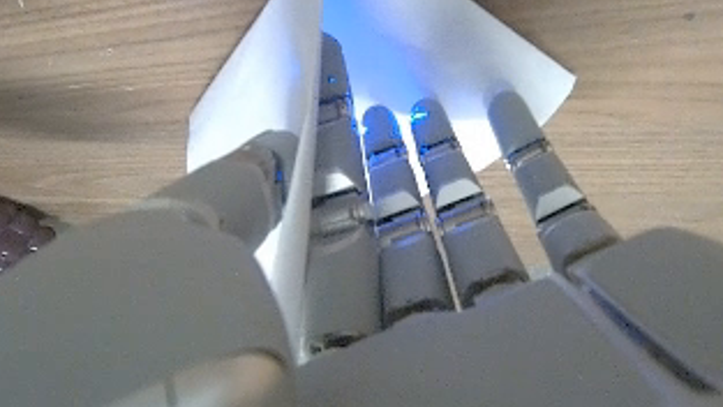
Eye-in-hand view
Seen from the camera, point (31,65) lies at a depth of 10.1 inches.
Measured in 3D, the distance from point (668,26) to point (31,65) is 10.9 inches.
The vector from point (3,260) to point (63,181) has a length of 3.6 inches.
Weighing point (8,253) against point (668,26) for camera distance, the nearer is point (668,26).
